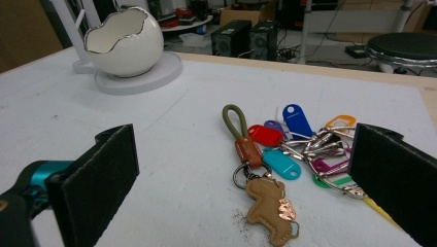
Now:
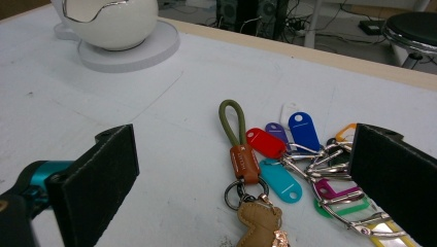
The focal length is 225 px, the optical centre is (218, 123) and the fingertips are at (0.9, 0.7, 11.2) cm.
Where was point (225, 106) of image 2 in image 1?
[227, 110]
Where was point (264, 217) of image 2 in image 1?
[269, 189]
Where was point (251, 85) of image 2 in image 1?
[249, 94]
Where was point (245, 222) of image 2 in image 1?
[253, 195]
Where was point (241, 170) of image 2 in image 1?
[246, 155]
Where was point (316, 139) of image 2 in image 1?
[308, 126]
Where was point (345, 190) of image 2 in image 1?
[338, 164]
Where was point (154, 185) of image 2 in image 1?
[170, 177]
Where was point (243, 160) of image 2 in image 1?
[247, 148]
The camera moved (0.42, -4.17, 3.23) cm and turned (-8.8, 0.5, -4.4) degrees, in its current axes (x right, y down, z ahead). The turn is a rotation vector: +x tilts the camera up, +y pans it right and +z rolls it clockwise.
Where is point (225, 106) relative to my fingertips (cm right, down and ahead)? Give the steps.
Same point in image 1: (227, 110)
Lens distortion: small
Without the rotation = (227, 110) rotated by (8.8, -0.5, 4.4) degrees = (228, 75)
Parallax in y = 75 - 106 = -31 px
Pixels from centre = 75 - 123 = -48 px
Depth = (focal length · move down - pixels from centre · move ahead) / parallax = (225 · (-4.17) - (-48) · 3.23) / (-31) = (-938.25 - (-155.04)) / (-31) = -783.21 / (-31) = 25.3 cm
Right of the camera = (x - centre x) · depth / focal length = (225 - 218) · 25.3 / 225 = 0.8 cm
Down from the camera = (y - centre y) · depth / focal length = (106 - 123) · 25.3 / 225 = -1.9 cm
From the fingertips = (right, down, depth) - fingertips = (0.8, -1.9, 25.3) - (0.9, 0.7, 11.2) = (-0.1, -2.6, 14.1) cm
Between the fingers? no
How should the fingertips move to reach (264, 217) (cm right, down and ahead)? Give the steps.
Same point in image 1: (269, 189)
Lens distortion: small
Without the rotation = (269, 189) rotated by (8.8, -0.5, 4.4) degrees = (262, 156)
Parallax in y = 156 - 217 = -61 px
Pixels from centre = 156 - 123 = 33 px
Depth = (focal length · move down - pixels from centre · move ahead) / parallax = (225 · (-4.17) - 33 · 3.23) / (-61) = (-938.25 - 106.59) / (-61) = -1044.84 / (-61) = 17.1 cm
Right of the camera = (x - centre x) · depth / focal length = (264 - 218) · 17.1 / 225 = 3.5 cm
Down from the camera = (y - centre y) · depth / focal length = (217 - 123) · 17.1 / 225 = 7.1 cm
From the fingertips = (right, down, depth) - fingertips = (3.5, 7.1, 17.1) - (0.9, 0.7, 11.2) = (2.6, 6.4, 5.9) cm
Between the fingers? no
